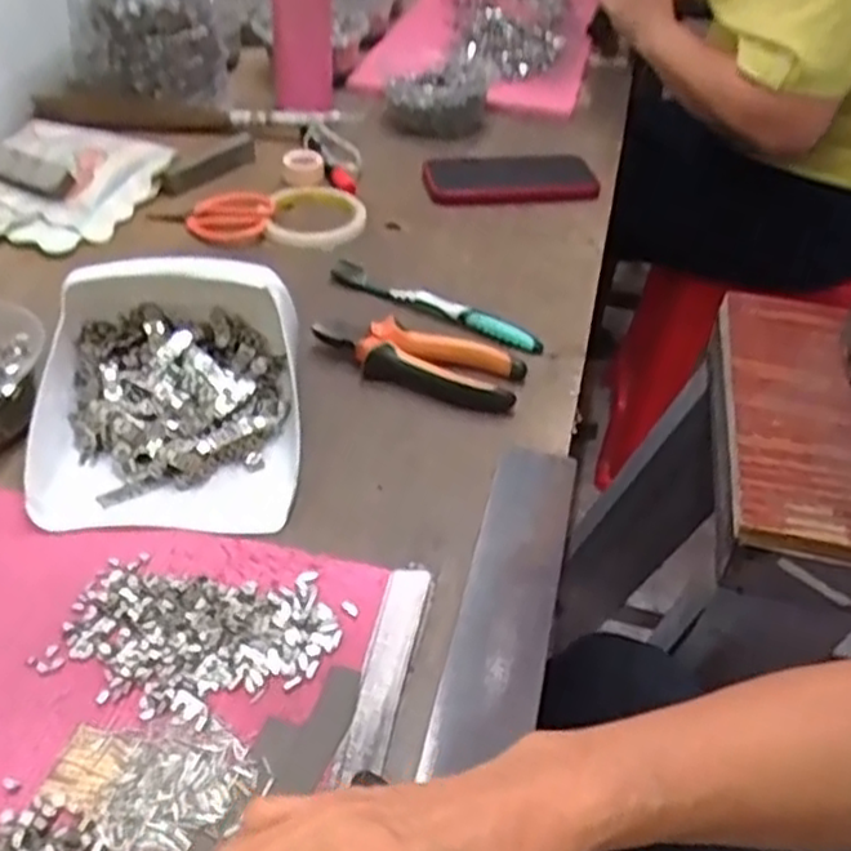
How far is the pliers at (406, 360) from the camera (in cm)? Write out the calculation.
Edges: (313, 324), (519, 381)
True size across the view ≈ 15.2 cm
Size in the image = √((519 − 313)² + (381 − 324)²) = 214 px
Focal length ≈ 850 px
Distance = focal length × true size / size in the image = 850 × 15.2 / 214 = 60.4 cm
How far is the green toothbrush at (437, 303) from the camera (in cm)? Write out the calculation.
Edges: (332, 268), (543, 347)
True size across the view ≈ 17.6 cm
Size in the image = √((543 − 332)² + (347 − 268)²) = 225 px
Distance = focal length × true size / size in the image = 850 × 17.6 / 225 = 66.5 cm
